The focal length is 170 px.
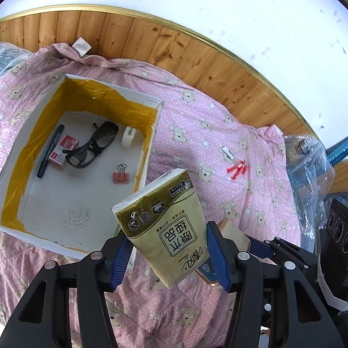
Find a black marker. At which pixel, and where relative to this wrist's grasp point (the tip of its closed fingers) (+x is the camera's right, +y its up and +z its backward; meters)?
(49, 151), offset (-0.257, 0.091, -0.143)

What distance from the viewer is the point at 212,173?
455 millimetres

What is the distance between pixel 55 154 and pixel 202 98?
475 mm

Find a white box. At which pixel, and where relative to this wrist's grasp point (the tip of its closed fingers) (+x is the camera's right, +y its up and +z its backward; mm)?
[71, 241], offset (-187, -83, -114)

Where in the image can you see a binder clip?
(120, 174)

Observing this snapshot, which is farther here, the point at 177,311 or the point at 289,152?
the point at 289,152

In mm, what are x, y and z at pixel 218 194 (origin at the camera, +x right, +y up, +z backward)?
(120, -55, -434)

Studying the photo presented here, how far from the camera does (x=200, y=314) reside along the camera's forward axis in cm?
27.6

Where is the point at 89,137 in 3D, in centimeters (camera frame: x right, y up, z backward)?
(-19.5, 8.7, -33.7)

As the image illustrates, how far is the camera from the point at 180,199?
10.3 centimetres

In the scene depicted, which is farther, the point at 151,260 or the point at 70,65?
the point at 70,65

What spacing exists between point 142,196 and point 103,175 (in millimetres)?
263

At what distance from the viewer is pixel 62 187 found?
0.272 meters

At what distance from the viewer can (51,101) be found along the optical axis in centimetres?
23.3

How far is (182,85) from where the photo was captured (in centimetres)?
50.1

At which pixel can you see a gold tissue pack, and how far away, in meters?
[167, 230], 0.098 meters

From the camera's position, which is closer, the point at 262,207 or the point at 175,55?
the point at 175,55

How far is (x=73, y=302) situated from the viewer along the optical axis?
18.9 centimetres

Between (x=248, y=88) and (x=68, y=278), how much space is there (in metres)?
0.654

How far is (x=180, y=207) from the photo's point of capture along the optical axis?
0.336 feet

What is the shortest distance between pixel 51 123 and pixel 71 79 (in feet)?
0.342
